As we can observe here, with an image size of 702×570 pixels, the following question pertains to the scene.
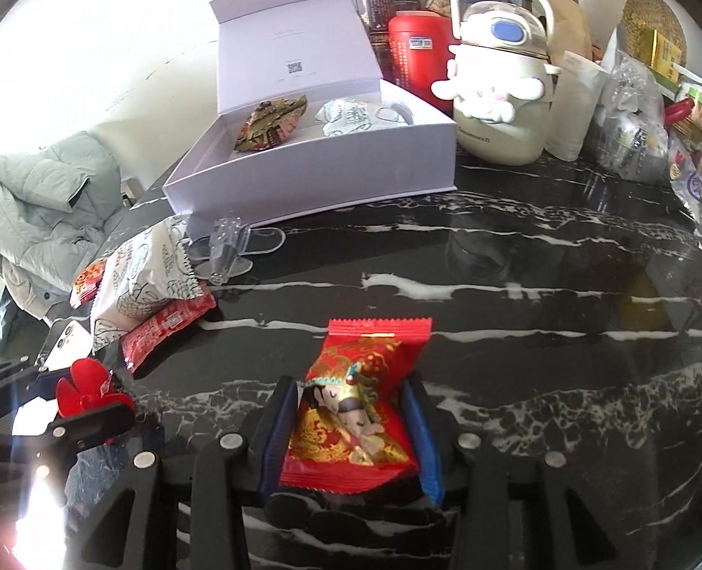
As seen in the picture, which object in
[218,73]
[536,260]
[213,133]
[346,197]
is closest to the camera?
[536,260]

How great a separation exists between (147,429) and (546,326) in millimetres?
227

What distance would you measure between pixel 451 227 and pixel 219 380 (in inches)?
6.89

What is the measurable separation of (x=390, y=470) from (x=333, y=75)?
0.422m

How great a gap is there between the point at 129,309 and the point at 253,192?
0.391 ft

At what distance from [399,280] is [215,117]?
2.297 feet

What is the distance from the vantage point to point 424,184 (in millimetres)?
223

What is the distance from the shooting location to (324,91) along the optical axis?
1.104 ft

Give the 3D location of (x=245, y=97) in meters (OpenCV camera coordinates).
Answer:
(-0.140, -0.256, 0.330)

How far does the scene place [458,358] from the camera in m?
0.134

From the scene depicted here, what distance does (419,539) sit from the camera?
3.26 inches

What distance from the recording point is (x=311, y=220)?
0.222 metres

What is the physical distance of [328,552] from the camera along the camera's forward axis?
0.083 metres

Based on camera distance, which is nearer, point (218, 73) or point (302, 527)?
point (302, 527)

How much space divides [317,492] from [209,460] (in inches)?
2.33

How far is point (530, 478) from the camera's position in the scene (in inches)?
2.32

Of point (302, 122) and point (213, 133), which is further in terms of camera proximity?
point (302, 122)

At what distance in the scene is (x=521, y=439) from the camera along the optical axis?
0.103 m

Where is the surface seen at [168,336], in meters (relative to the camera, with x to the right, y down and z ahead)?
(-0.111, 0.030, 0.157)

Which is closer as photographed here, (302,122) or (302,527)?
(302,527)

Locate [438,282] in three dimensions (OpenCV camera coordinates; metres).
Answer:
(0.050, -0.002, 0.167)

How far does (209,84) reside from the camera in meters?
0.536

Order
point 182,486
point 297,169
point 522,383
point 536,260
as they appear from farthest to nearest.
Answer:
point 297,169 → point 536,260 → point 522,383 → point 182,486
